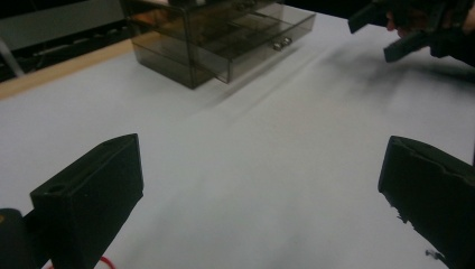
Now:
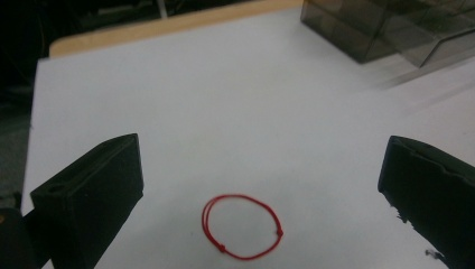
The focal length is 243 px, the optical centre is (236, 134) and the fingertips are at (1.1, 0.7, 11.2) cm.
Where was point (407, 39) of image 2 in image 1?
[215, 63]
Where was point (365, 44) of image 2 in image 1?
[188, 73]
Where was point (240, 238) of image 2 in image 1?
out of view
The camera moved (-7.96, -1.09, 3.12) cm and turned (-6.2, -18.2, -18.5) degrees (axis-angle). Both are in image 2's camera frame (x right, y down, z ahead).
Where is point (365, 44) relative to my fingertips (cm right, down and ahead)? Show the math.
Match in image 1: (188, 73)
Lens distortion: small
Corrected for the turn = (188, 73) rotated by (6.2, 18.2, 18.5) degrees = (291, 44)
Parallax in x = 291 − 365 = -74 px
Pixels from centre = 291 − 236 = 55 px
Depth = (focal length × move right − pixels from centre × move ahead) / parallax = (243 × (-7.96) − 55 × 3.12) / (-74) = (-1934.28 − 171.6) / (-74) = -2105.88 / (-74) = 28.5 cm
Right of the camera ≈ 15.4 cm
Down from the camera ≈ -10.6 cm
From the fingertips = (right, down, depth) − fingertips = (15.4, -10.6, 28.5) − (1.1, 0.7, 11.2) = (14.3, -11.3, 17.3) cm
Between the fingers? no
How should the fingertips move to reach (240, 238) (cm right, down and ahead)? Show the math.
Match in image 1: out of view, so can't triangulate
Estimated depth ≈ 16.8 cm
Right of the camera = (x − centre x) × depth / focal length = (240 − 236) × 16.8 / 243 = 0.3 cm
Down from the camera = (y − centre y) × depth / focal length = (238 − 134) × 16.8 / 243 = 7.2 cm
From the fingertips = (right, down, depth) − fingertips = (0.3, 7.2, 16.8) − (1.1, 0.7, 11.2) = (-0.8, 6.5, 5.6) cm
Between the fingers? no
